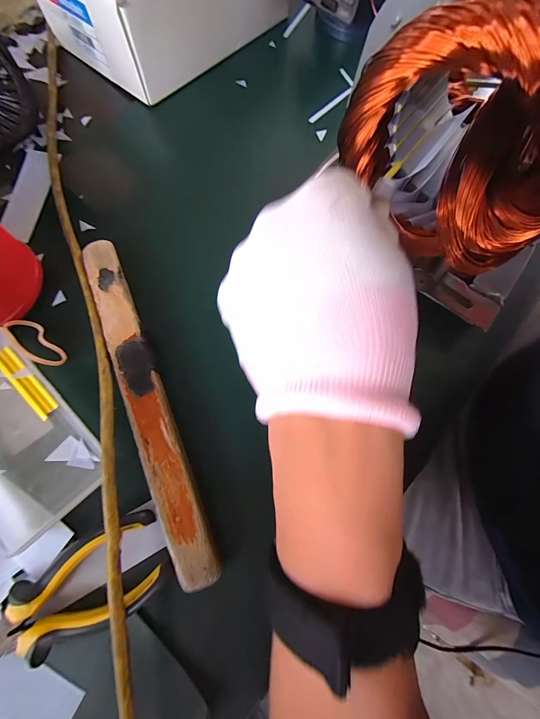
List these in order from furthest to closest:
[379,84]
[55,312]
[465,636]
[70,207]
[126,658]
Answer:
[465,636]
[70,207]
[55,312]
[126,658]
[379,84]

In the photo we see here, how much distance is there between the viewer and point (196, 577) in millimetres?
190

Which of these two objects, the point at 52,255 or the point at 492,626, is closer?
the point at 52,255

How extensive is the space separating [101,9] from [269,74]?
0.177m

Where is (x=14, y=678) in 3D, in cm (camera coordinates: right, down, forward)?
(-16.8, 20.9, 20.2)

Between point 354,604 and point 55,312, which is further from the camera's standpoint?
point 55,312

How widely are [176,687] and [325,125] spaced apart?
48.7 cm

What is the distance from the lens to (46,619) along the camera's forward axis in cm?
18.7

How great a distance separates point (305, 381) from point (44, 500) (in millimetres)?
215

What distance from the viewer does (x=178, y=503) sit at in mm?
204

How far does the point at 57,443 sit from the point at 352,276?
0.787 ft

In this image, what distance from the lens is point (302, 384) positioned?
0.119 metres

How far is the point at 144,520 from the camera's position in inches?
8.07

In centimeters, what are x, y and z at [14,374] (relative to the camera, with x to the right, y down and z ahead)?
(-20.0, 1.2, 24.1)

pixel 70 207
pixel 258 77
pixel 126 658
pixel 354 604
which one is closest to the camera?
pixel 354 604

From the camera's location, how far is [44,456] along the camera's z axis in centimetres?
22.4

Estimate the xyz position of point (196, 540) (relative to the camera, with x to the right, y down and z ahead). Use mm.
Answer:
(-47, 116, 198)

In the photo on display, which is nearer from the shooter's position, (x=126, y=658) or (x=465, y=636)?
(x=126, y=658)

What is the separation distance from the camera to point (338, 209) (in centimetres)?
11.3

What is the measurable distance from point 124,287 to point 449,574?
1.482ft

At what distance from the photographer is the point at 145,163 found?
328 mm

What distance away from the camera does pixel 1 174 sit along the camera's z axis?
315mm

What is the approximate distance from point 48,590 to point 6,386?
0.487ft
